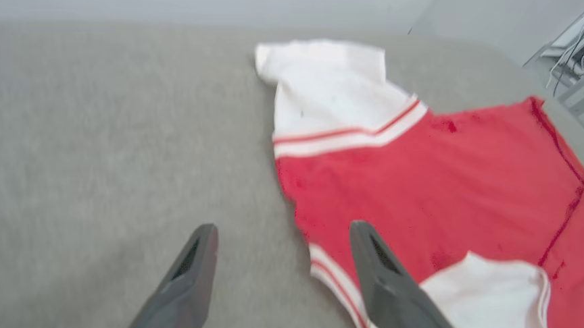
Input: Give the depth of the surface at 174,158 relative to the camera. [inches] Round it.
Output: 9
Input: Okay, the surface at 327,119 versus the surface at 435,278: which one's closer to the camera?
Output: surface at 435,278
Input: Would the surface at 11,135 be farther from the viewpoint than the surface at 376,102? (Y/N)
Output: N
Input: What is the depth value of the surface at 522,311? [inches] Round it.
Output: 9
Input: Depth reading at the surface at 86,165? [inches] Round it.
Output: 8
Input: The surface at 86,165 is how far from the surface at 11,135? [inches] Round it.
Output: 2
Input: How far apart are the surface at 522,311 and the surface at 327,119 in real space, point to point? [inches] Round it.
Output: 8
